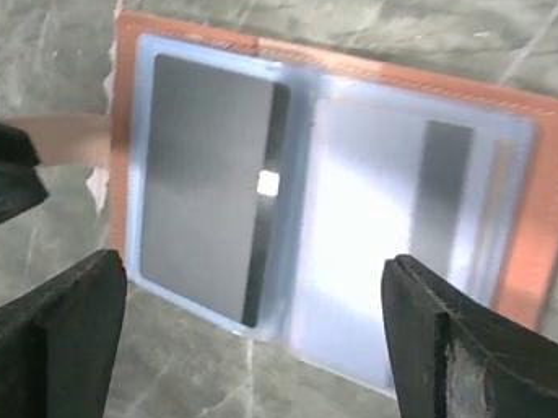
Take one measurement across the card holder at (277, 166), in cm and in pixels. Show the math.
Actual size ~ 10.0 cm
Opposite edges: (297, 355), (360, 59)
Apparent size = sqrt((360 - 297)**2 + (355 - 59)**2) = 303 px
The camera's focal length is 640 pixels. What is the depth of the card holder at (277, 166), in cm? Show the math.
Distance = focal length * actual size / apparent size = 640 * 10.0 / 303 = 21.1 cm
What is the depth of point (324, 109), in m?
0.189
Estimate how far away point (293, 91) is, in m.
0.192
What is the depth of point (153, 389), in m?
0.274
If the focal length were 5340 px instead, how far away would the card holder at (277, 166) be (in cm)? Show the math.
Distance = focal length * actual size / apparent size = 5340 * 10.0 / 303 = 176.2 cm
